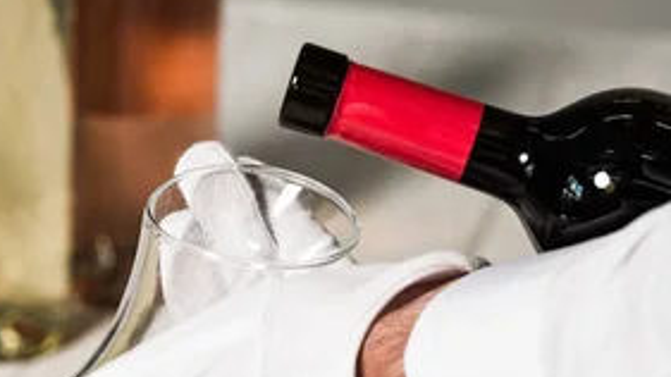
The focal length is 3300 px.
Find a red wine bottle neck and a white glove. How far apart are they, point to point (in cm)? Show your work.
Red wine bottle neck: at (407, 122), depth ≈ 112.0 cm
White glove: at (251, 340), depth ≈ 104.9 cm
Offset in the image plane ≈ 9.0 cm
Depth offset = 112.0 − 104.9 = 7.1 cm
Total distance = √(offset in the image plane² + depth offset²) = √(9.0² + 7.1²) = 11.5 cm
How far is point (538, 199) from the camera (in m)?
1.171
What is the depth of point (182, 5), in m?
1.494
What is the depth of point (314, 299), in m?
1.043
